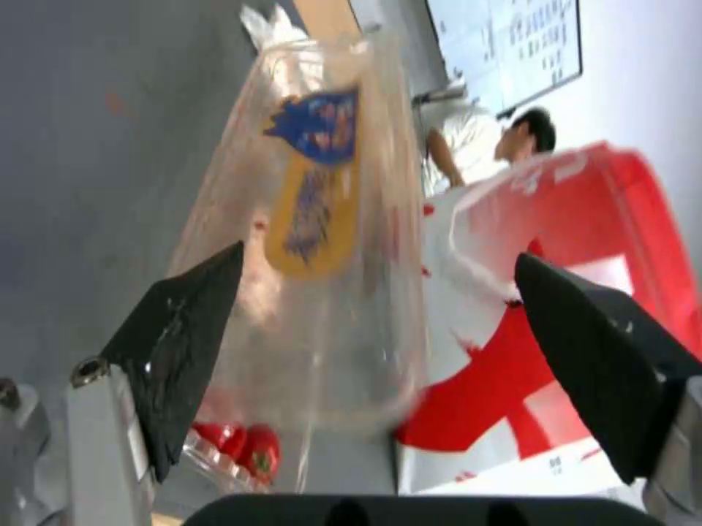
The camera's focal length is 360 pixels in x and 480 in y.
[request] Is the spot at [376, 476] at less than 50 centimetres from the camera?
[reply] yes
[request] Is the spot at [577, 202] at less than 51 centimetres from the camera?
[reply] yes
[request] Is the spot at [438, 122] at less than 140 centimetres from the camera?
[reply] no
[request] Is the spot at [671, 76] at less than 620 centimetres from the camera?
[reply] yes
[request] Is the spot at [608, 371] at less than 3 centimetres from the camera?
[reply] no
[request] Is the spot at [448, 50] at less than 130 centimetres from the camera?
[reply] no
